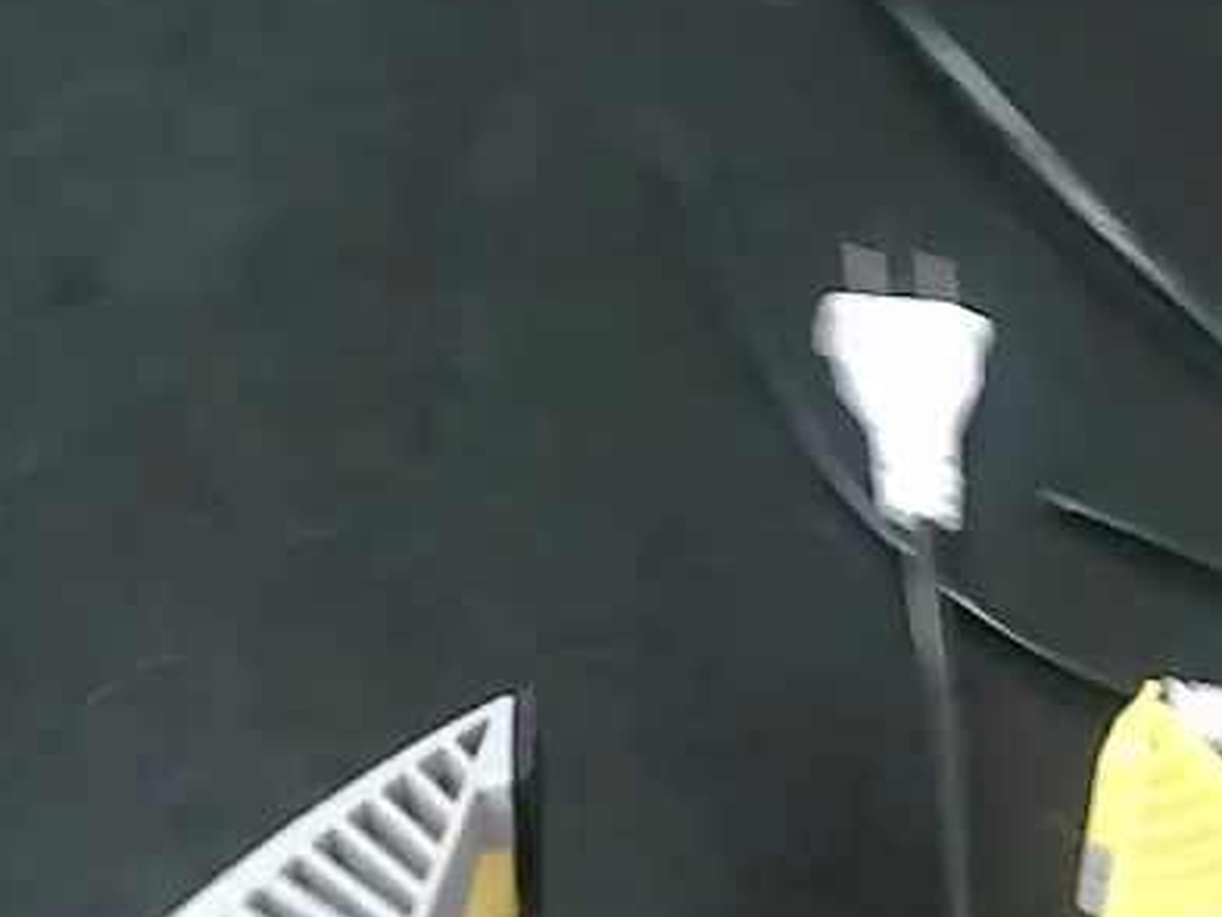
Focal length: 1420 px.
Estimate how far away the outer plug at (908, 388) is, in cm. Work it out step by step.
Actual span ≈ 2.4 cm
Edges: (833, 375), (977, 401)
Span in the image = √((977 − 833)² + (401 − 375)²) = 146 px
Distance from the camera = focal length × actual span / span in the image = 1420 × 2.4 / 146 = 23.3 cm
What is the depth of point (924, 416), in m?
0.233
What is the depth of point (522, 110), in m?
0.258
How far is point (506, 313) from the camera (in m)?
0.242
